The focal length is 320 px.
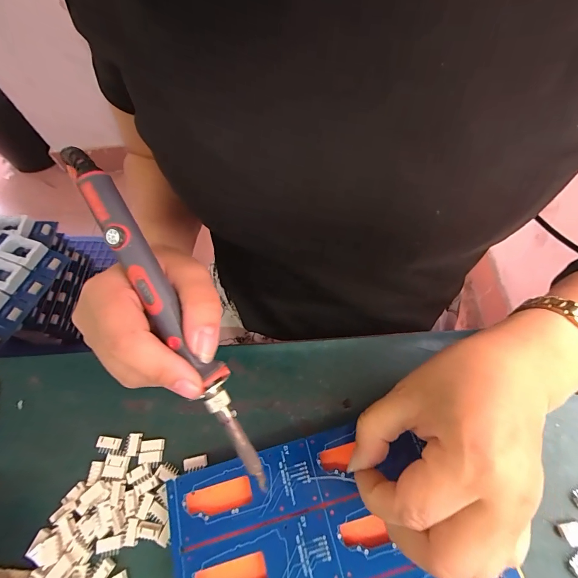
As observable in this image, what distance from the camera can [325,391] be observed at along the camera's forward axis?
0.256 metres

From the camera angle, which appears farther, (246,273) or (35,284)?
(35,284)

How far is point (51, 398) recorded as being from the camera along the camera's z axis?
0.859ft

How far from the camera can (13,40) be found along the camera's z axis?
3.546 feet

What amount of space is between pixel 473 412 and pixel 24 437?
30.6 centimetres

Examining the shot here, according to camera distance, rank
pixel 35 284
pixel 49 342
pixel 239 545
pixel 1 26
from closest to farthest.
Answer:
pixel 239 545 < pixel 35 284 < pixel 49 342 < pixel 1 26

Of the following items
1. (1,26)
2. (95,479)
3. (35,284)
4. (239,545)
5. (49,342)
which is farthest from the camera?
(1,26)

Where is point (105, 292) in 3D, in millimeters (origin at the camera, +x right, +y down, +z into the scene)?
(-93, 2, 166)

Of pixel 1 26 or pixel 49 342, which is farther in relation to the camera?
pixel 1 26

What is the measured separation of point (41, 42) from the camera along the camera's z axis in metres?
1.164

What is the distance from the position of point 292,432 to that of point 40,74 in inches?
62.21

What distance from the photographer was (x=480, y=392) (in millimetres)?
153

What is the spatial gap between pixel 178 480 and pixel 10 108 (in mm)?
1809

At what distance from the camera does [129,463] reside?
0.234 m

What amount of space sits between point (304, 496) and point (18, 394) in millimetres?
242

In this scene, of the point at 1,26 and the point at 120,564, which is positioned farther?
the point at 1,26

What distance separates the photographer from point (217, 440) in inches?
9.57

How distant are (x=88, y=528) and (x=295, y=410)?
0.157 m

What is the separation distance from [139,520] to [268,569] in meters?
0.093

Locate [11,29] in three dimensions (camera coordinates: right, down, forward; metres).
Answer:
(-0.913, -0.856, 1.068)

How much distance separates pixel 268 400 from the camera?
255mm

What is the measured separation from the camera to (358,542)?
7.50 inches

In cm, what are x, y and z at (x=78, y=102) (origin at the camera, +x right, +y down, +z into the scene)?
(-85.4, -75.7, 131.4)
